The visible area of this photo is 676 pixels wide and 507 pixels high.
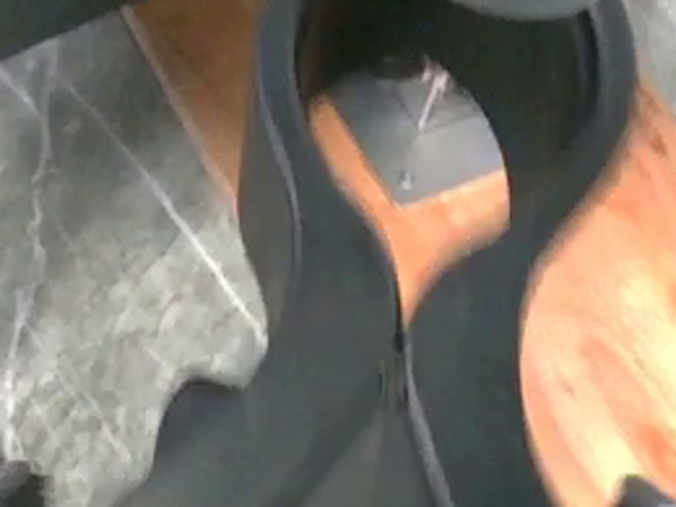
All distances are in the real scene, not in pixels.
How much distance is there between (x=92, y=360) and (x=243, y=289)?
70mm

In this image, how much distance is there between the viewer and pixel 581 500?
1.453ft

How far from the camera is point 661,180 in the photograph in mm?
532

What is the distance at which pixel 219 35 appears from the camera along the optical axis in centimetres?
54.0

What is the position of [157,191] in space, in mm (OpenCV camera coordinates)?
(-79, -27, 505)

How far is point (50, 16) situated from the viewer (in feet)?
1.58

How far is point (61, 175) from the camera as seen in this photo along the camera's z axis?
1.647ft

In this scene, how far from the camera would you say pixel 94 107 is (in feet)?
1.72

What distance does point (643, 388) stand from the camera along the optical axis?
47.3cm

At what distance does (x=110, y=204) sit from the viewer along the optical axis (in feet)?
1.63

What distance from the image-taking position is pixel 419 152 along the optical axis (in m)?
0.52

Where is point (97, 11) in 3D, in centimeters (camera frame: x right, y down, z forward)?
(-10.8, -10.8, 52.1)

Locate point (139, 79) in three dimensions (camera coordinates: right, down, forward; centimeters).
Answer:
(-9.2, -8.0, 53.5)
